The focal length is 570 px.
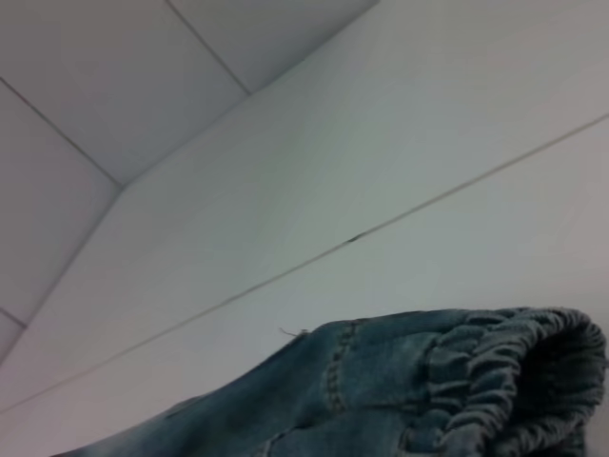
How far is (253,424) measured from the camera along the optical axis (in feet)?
1.04

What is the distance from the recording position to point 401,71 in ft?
2.06

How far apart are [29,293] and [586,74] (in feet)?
2.97

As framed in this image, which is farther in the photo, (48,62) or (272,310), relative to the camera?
(48,62)

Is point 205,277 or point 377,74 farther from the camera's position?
point 377,74

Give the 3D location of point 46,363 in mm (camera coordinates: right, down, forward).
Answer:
(-340, 172, 749)

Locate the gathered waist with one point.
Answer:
[503,382]

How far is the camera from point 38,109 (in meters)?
1.10

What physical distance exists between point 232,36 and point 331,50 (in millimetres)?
177

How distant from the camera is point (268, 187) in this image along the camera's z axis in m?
0.65

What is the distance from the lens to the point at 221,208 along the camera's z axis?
71.7 cm

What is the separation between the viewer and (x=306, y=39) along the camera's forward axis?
93.9cm

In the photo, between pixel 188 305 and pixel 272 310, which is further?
pixel 188 305

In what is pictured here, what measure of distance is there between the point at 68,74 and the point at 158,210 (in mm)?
334

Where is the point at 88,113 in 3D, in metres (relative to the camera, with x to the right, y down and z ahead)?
(-0.419, -0.219, 1.096)

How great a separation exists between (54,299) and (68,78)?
1.308 ft

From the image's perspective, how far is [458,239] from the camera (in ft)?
1.16

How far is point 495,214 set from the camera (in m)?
0.35
